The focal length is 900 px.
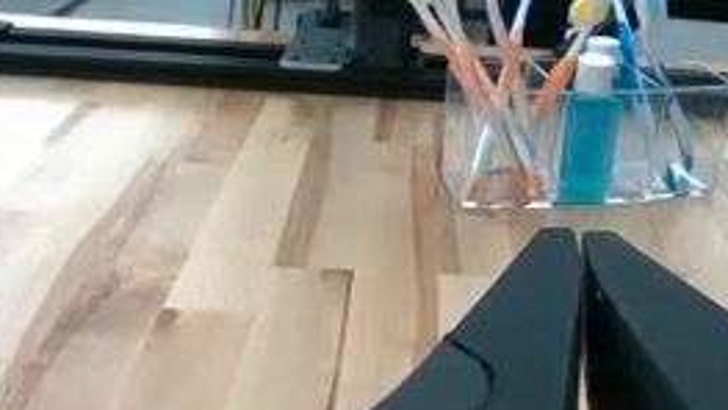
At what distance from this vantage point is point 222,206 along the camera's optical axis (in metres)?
0.451

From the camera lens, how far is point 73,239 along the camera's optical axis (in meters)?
0.428

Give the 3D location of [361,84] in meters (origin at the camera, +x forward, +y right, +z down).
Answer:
(0.570, 0.000, -0.077)

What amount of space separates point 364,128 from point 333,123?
19mm

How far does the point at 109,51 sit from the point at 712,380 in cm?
59.4

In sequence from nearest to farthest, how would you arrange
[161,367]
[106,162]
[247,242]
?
[161,367] < [247,242] < [106,162]

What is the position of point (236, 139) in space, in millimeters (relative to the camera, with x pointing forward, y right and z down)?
(512, -69, -37)

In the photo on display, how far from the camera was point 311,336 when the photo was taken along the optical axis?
369mm

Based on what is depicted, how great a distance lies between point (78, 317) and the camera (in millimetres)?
380

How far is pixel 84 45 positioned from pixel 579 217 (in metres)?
0.369

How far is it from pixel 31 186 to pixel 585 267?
0.416 metres

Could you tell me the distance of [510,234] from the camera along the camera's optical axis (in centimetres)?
43.2

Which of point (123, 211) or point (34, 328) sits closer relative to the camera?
point (34, 328)

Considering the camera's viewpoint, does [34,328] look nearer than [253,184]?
Yes

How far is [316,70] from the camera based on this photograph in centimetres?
58.4

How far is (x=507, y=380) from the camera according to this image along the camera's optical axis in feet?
0.225

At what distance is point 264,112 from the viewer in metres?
0.541

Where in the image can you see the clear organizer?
[693, 114]
